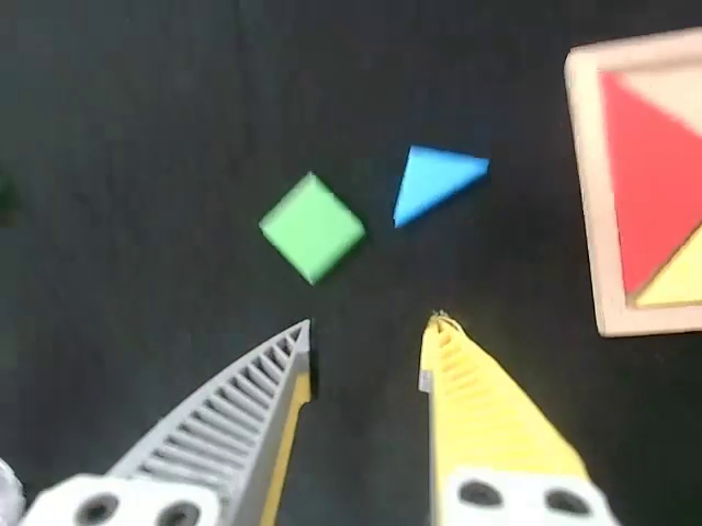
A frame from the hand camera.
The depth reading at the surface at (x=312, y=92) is 25.9 cm.
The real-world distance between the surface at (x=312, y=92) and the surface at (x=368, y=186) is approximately 6.0 cm.
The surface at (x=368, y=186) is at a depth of 24.5 cm.
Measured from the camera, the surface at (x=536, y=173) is 22.3 cm away.
